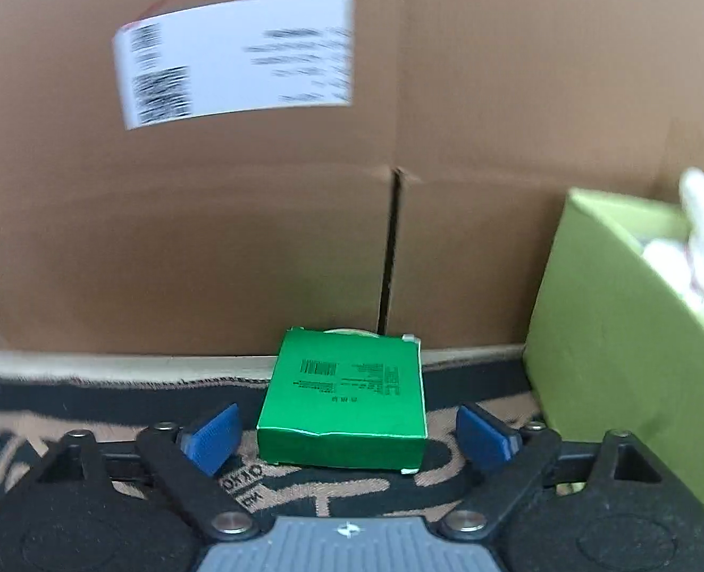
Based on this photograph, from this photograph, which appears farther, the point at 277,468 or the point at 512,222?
the point at 512,222

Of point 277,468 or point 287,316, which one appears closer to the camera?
point 277,468

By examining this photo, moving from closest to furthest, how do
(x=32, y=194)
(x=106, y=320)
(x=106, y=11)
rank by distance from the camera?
(x=106, y=11)
(x=32, y=194)
(x=106, y=320)

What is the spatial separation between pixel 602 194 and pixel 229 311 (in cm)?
20.5

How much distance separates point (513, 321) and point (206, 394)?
0.171 meters

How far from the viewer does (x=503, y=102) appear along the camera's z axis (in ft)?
0.489

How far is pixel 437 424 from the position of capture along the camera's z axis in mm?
170

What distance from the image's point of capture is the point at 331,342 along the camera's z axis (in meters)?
0.180

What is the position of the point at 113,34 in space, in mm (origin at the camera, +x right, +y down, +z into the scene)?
(-92, -100, 112)

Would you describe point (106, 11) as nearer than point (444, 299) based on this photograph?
Yes

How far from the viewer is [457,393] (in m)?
0.187

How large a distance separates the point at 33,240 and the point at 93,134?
68 mm

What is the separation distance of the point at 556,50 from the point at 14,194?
0.848 feet

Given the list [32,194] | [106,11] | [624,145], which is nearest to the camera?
[106,11]

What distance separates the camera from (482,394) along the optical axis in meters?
0.186

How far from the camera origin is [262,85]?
0.446ft

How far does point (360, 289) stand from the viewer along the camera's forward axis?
0.196m

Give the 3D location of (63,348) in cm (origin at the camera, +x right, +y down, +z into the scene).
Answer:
(-17.4, 3.4, 19.2)

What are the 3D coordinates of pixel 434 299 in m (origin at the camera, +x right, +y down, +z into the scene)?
(0.043, 0.006, 0.203)

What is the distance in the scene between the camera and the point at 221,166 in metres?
0.152

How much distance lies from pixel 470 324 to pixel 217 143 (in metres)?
0.158

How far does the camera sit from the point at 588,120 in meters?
0.155

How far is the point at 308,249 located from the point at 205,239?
0.047 m
